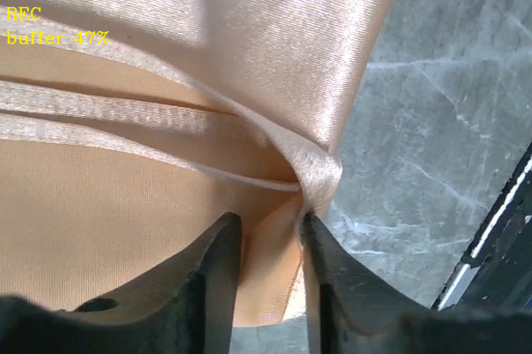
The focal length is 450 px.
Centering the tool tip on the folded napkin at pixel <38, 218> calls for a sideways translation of seven centimetres left.
